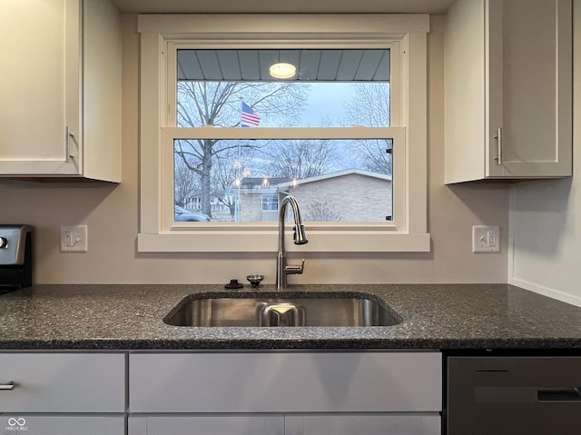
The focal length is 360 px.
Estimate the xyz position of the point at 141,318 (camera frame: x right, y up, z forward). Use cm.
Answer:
(-46, -31, 111)

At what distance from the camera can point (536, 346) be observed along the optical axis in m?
0.93

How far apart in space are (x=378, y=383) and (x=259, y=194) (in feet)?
3.19

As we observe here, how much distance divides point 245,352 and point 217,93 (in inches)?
47.4

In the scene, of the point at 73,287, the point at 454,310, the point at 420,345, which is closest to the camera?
the point at 420,345

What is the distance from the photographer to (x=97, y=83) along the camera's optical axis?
1387 mm

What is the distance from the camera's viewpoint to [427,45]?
161 cm

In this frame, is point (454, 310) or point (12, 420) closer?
point (12, 420)

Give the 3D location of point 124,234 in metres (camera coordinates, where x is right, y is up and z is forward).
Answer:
(-0.74, -0.08, 1.61)

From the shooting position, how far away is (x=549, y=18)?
1257 mm

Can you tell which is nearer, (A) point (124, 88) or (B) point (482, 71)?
(B) point (482, 71)

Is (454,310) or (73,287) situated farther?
(73,287)

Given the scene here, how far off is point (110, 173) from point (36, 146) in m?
0.28

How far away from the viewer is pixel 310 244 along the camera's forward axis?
1.61 metres

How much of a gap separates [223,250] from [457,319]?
37.8 inches

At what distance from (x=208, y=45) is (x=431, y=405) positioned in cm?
162

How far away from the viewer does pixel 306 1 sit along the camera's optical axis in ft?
4.88

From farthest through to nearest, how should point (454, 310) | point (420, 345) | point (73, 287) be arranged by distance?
point (73, 287) → point (454, 310) → point (420, 345)

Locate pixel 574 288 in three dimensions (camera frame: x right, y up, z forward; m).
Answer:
(0.98, -0.25, 1.25)

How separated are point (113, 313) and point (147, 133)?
0.81 meters

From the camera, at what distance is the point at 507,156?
4.12ft

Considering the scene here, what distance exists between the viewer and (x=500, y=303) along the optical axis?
1284 mm

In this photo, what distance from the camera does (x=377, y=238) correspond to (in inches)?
63.0
